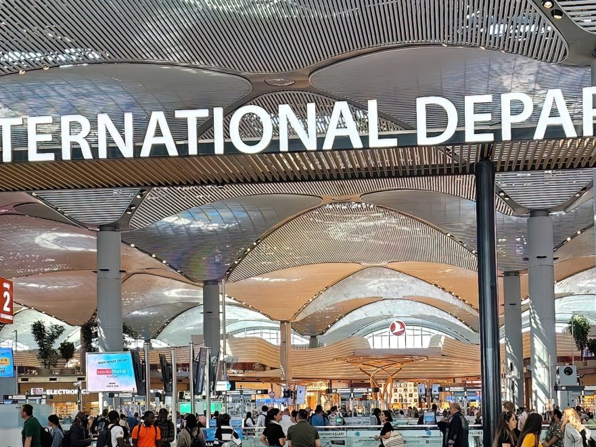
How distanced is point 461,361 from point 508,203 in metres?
38.1

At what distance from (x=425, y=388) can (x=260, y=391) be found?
12307 mm

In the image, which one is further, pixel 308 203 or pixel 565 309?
pixel 565 309

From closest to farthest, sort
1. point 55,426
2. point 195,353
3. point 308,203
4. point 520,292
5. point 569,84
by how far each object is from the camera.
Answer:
point 55,426 < point 195,353 < point 569,84 < point 308,203 < point 520,292

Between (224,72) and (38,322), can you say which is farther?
(38,322)

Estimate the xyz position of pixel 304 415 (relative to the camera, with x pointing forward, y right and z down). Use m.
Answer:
(14.52, 0.09, 2.53)

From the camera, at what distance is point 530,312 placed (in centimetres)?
3658

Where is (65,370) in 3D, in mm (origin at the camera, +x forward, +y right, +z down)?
(60934, -12637, 8032)

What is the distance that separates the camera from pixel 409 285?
188ft

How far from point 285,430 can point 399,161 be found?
6.58 metres

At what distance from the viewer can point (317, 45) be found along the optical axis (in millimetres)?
22229

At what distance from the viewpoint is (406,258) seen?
151ft

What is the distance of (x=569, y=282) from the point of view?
53.7 meters

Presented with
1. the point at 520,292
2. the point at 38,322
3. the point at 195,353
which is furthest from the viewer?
the point at 38,322

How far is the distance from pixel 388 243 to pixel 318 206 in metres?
6.21

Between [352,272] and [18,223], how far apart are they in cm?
1756

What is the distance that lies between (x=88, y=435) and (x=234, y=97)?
11.1 metres

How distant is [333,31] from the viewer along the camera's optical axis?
70.0 ft

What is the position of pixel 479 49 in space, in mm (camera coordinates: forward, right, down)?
(23554, 3906, -3734)

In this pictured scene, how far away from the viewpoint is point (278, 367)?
238ft

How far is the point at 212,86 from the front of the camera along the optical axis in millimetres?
25891

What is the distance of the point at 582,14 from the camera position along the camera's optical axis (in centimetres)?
1861

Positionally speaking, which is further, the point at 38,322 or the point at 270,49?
the point at 38,322
